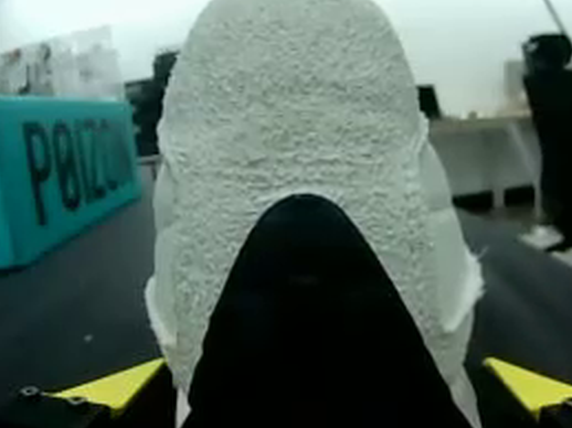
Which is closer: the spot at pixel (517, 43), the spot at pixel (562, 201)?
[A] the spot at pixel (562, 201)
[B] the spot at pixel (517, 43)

A

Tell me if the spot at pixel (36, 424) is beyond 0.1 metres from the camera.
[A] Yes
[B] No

B

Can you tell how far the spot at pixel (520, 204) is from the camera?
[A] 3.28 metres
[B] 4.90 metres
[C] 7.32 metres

A

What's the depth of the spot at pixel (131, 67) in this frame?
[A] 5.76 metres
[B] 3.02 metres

B

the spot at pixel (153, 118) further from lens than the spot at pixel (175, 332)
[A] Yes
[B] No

A

